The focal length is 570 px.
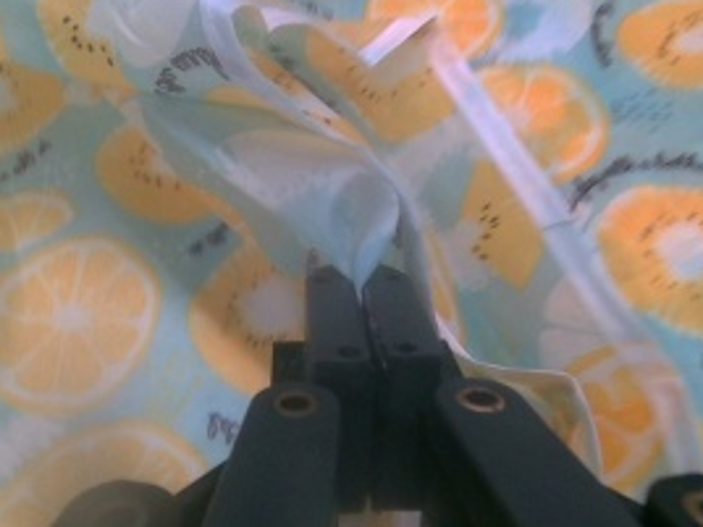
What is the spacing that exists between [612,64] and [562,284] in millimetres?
97

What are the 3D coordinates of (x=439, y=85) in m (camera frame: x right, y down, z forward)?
(0.027, -0.055, 0.180)

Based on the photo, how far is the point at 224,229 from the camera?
15.3cm

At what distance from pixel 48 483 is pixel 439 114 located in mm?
141

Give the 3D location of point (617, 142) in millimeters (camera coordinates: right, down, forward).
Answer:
(79, -36, 179)

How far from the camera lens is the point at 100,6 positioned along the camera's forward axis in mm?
147

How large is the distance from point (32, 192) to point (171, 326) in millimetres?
58

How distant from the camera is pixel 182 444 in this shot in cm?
11.5

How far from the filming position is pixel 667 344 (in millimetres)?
137

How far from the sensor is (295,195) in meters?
0.139

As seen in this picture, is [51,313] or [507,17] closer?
[51,313]

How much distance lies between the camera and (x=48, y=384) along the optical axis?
0.406 ft

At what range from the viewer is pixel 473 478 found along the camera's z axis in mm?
62

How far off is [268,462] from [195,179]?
0.353 feet

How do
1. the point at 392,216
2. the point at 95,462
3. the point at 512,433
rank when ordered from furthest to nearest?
the point at 392,216 > the point at 95,462 > the point at 512,433

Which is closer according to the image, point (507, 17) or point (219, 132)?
point (219, 132)

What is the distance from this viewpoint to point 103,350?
130 mm

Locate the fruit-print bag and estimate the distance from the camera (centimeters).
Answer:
(323, 213), 13.6 centimeters
